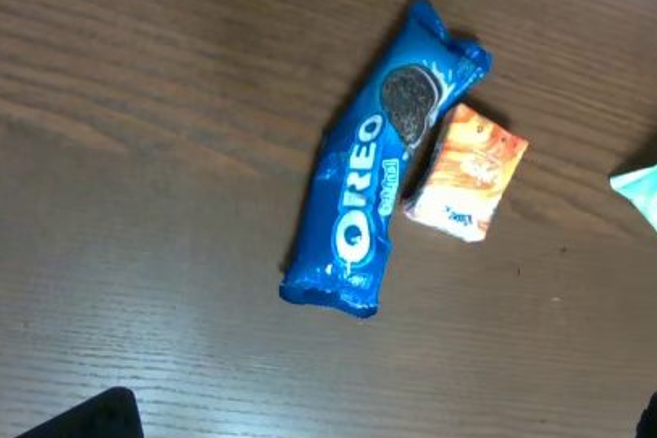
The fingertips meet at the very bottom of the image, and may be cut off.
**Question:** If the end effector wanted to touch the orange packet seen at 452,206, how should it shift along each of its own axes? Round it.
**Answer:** right 2 inches, then down 2 inches, then forward 9 inches

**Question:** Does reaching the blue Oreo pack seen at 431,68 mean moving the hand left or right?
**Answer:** right

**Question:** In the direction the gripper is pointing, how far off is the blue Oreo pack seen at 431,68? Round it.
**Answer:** 10 inches

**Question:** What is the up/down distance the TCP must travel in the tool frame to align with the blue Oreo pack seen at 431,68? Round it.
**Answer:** up 1 inch

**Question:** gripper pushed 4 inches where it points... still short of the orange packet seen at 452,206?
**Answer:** yes

